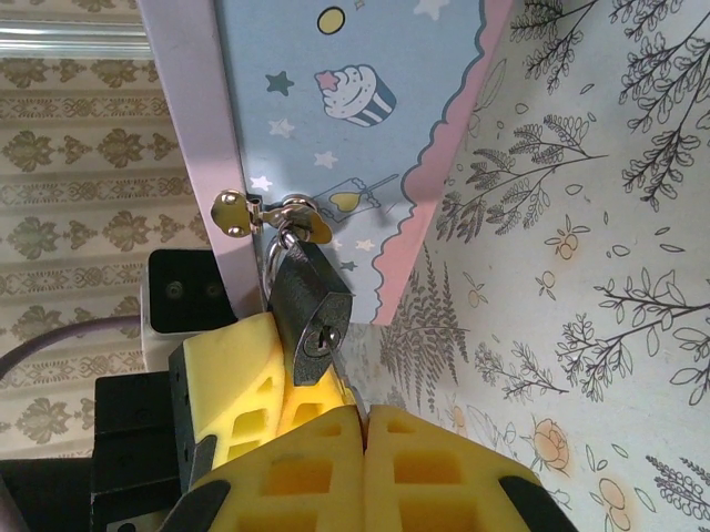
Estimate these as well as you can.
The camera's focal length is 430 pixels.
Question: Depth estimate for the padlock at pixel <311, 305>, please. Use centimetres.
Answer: 11 centimetres or so.

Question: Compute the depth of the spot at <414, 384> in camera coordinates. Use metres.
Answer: It's roughly 0.28 metres from the lens.

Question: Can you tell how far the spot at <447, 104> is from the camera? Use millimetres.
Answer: I'd say 109 millimetres.

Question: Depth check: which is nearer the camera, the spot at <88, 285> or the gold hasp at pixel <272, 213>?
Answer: Pretty sure it's the gold hasp at pixel <272, 213>.

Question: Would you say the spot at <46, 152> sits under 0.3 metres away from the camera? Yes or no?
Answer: No.

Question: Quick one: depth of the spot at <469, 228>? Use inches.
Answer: Somewhere near 7 inches.

